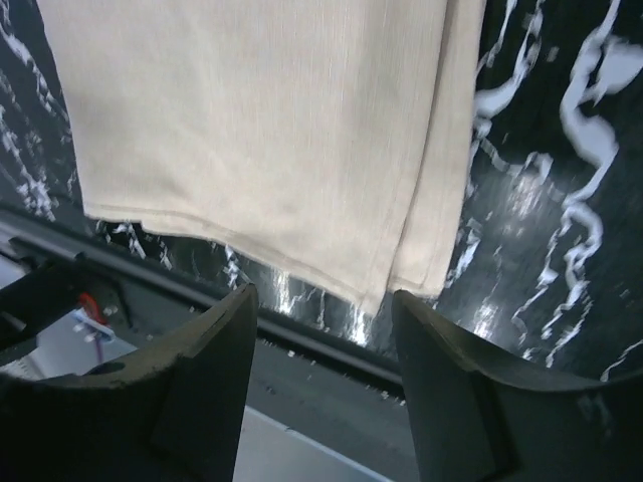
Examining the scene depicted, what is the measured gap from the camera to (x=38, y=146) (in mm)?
363

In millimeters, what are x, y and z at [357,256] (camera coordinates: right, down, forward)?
(19, 7, 239)

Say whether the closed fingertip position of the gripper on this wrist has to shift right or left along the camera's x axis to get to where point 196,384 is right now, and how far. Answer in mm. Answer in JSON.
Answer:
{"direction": "left", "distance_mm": 25}

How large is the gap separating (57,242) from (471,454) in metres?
0.511

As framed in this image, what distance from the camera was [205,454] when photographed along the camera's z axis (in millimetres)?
87

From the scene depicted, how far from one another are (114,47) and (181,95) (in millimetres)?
60

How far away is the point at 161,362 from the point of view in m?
0.077

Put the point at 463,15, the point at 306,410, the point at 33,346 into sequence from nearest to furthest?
1. the point at 463,15
2. the point at 306,410
3. the point at 33,346

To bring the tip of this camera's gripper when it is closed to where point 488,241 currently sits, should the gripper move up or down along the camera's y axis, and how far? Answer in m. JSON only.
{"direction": "up", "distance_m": 0.021}

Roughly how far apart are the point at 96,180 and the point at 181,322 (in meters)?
0.175

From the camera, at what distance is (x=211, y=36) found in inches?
8.37

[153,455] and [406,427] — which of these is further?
[406,427]

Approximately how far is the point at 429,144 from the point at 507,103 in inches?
1.48

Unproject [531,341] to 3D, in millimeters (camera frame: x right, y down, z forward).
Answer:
(117, 55, 221)

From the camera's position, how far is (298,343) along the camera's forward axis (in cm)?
33.2

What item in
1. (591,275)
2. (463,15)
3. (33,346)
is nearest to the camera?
(463,15)

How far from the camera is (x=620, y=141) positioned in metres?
0.155

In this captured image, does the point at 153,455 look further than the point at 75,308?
No

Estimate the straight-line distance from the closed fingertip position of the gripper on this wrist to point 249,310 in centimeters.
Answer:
2.9

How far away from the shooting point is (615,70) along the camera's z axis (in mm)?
145

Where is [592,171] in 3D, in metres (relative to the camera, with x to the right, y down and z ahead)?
(0.113, -0.031, 0.165)

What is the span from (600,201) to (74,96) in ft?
1.059

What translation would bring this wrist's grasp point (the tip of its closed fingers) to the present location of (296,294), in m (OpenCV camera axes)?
(-0.020, 0.018, 0.148)

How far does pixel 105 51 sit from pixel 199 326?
24.6 centimetres

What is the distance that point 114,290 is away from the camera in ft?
1.397

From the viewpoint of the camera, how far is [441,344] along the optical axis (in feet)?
0.291

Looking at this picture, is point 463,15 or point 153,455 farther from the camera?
point 463,15
